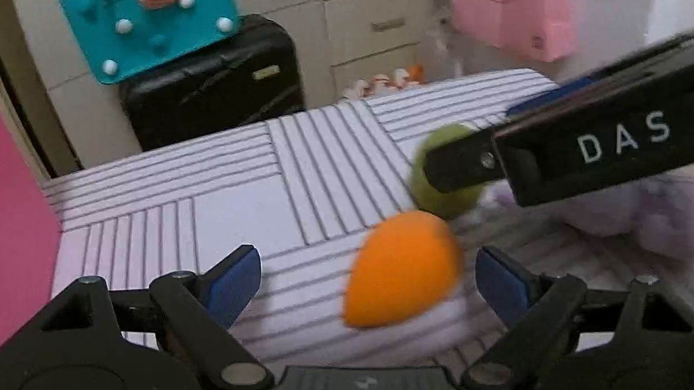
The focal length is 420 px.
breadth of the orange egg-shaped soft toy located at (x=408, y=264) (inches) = 1.8
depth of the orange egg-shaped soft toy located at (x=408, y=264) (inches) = 5.8
